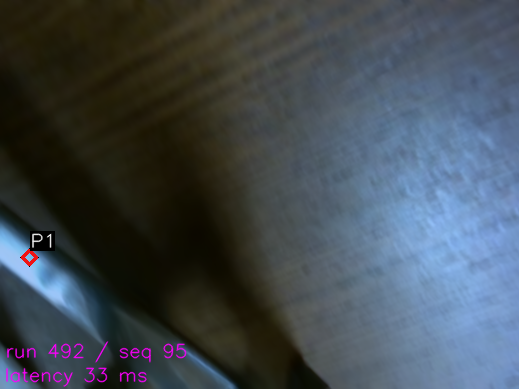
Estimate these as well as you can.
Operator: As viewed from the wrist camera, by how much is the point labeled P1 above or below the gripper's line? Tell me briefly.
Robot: Around 3.4 centimeters up, I think.
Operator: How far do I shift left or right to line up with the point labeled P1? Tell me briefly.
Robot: For the point labeled P1: 3.3 centimeters to the left.
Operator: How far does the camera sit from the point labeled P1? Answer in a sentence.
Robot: That's 7.9 centimeters.
